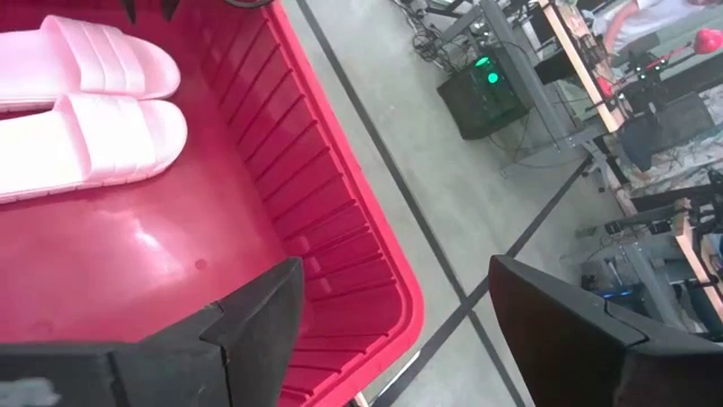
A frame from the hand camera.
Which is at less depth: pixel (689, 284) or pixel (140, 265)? Pixel (140, 265).
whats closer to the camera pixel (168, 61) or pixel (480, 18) Pixel (168, 61).
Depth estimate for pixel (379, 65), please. About 245cm.
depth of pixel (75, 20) About 43cm.
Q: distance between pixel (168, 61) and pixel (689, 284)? About 334cm.
